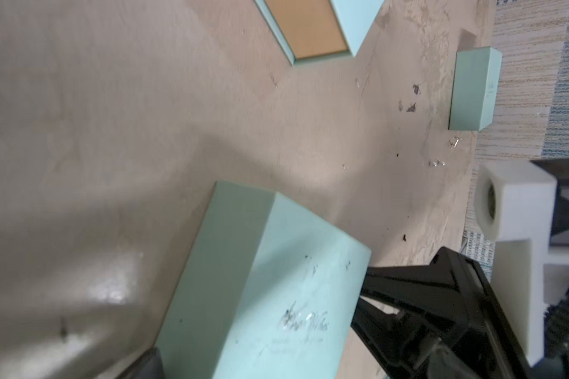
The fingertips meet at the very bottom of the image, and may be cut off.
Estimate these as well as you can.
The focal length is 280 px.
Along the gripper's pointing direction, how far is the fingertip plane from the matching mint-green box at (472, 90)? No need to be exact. 11 inches
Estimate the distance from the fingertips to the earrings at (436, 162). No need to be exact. 12 inches
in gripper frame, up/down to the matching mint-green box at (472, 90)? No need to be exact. Up 2 inches
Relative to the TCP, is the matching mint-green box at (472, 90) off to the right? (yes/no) Yes
